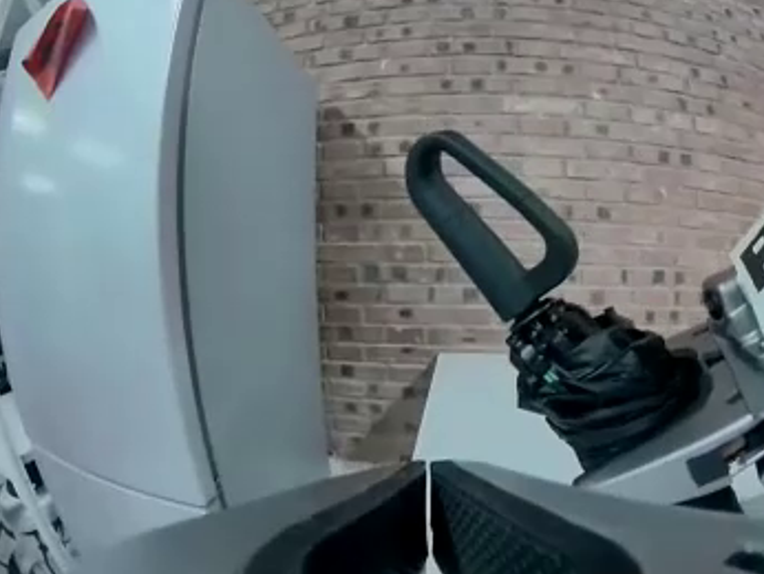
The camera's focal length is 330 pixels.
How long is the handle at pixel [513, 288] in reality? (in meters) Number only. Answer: 0.107
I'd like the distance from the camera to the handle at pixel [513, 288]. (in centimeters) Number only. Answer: 18.0
